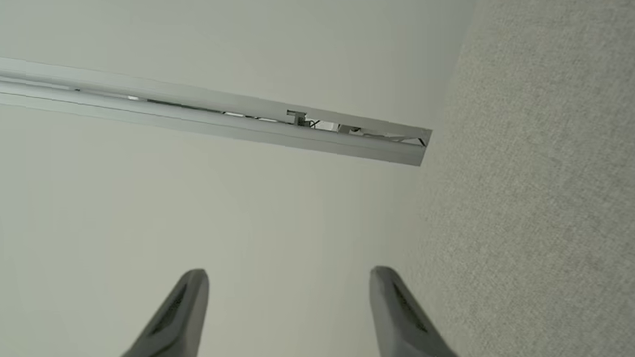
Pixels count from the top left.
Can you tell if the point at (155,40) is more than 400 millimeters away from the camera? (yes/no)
yes

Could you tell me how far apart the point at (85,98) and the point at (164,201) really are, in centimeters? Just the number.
20.9

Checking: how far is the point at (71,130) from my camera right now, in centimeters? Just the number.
66.5

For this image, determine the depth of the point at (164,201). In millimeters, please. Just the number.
710

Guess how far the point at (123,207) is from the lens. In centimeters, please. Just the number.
70.9

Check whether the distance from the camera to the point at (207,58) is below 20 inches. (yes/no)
no

